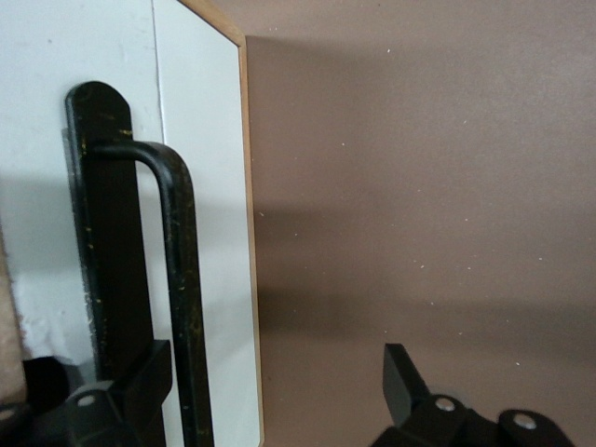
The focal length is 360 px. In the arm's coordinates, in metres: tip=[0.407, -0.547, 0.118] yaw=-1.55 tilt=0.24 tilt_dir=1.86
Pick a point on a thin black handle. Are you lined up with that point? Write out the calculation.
Thin black handle: at (176, 279)
Spot straight below the gripper: (325, 281)
Gap right in the image ≈ -0.025 m
Gap up in the image ≈ 0.050 m
Image right, in the arm's axes = (cos(yaw), sin(yaw)) = (cos(-1.55), sin(-1.55)) = (0.021, -1.000)
Image up, in the arm's axes = (-sin(yaw), cos(yaw)) = (1.000, 0.021)
Move = gap right × image right + gap up × image up = -0.025 × (0.021, -1.000) + 0.050 × (1.000, 0.021) = (0.049, 0.026) m
New position = tip + move = (0.407, -0.547) + (0.049, 0.026) = (0.456, -0.521) m
Length of the move = √(0.049² + 0.026²) = 0.055 m
Lined up (within 0.02 m)? 0.055 ≥ 0.02, so no
